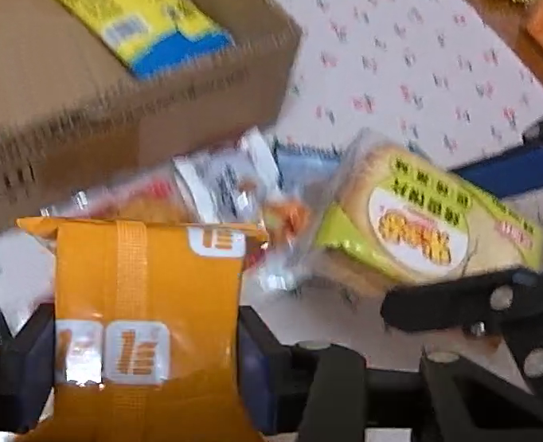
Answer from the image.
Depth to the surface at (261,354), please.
Approximately 12.3 cm

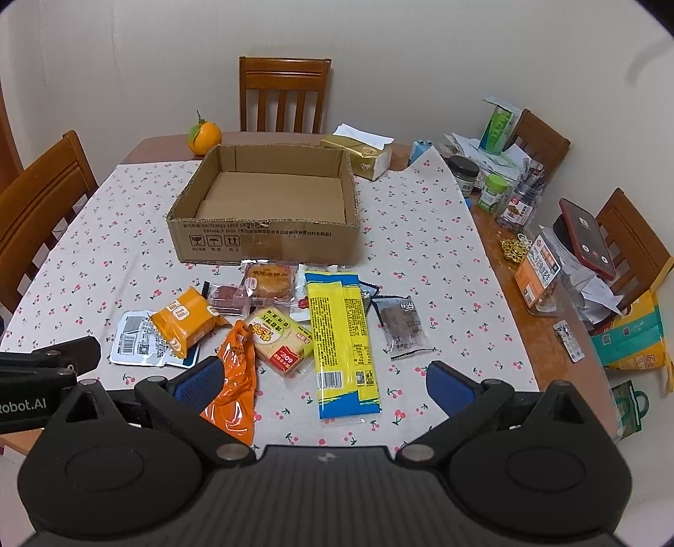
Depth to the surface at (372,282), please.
Approximately 43.9 cm

